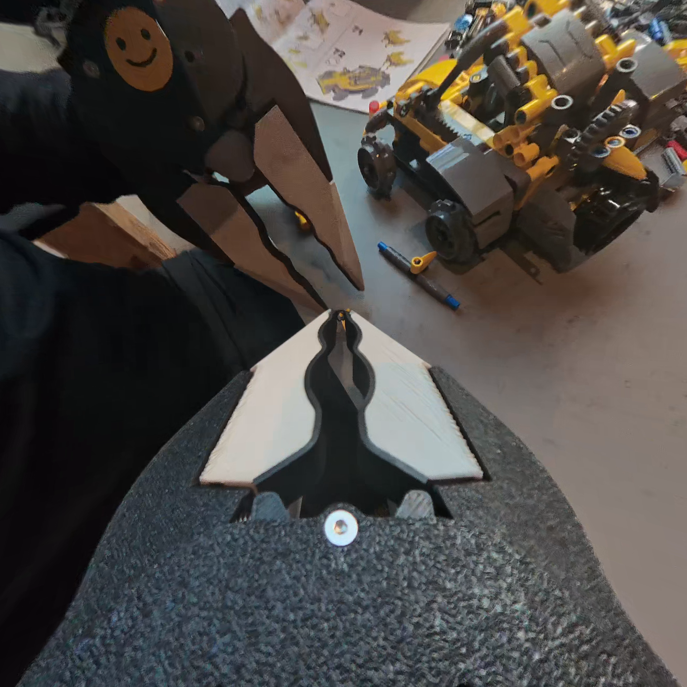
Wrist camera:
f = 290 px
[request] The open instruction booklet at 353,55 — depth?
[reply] approximately 0.289 m
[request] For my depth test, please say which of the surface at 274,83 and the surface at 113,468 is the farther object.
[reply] the surface at 113,468
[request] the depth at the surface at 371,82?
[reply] approximately 0.273 m
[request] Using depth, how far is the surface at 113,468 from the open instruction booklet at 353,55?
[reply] approximately 0.422 m
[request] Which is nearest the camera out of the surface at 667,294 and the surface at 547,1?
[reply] the surface at 547,1
